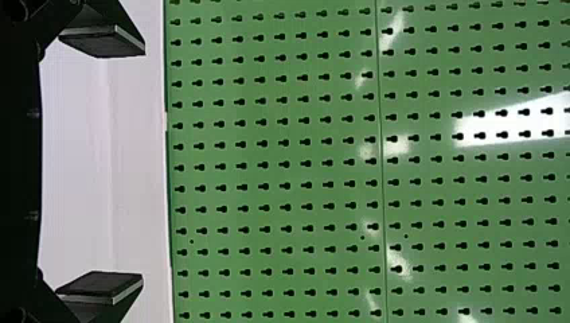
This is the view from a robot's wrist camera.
Taking 110 centimeters as the threshold, is pixel (515, 170) beyond it from the camera? Reply YES or NO.
=> NO
Can you tell how far pixel (464, 47) is from the camera?
=> 68.3 centimeters.
How far from pixel (227, 89) is pixel (280, 233)?
=> Close to 37.1 centimeters.
Pixel (227, 89) — depth?
=> 70.7 centimeters or so.
